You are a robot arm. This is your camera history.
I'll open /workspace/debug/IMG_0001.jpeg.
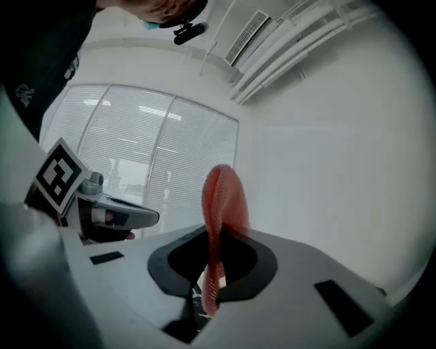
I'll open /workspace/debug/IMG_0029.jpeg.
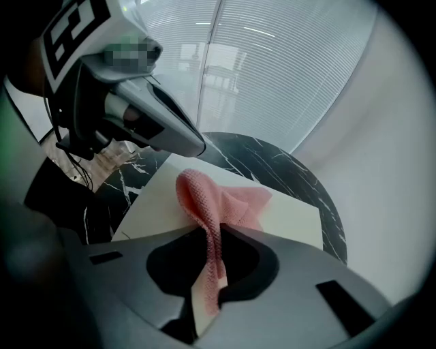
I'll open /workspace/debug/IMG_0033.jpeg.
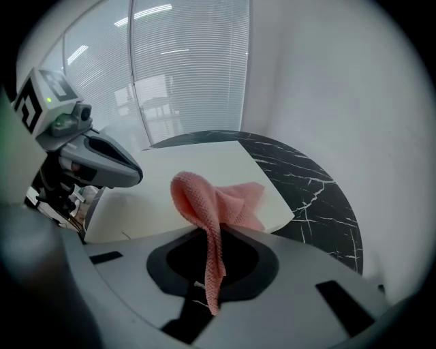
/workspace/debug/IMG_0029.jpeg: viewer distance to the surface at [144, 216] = 0.1 meters
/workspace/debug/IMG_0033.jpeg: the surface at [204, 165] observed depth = 0.2 meters
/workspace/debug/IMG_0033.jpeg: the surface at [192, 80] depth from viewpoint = 0.7 meters
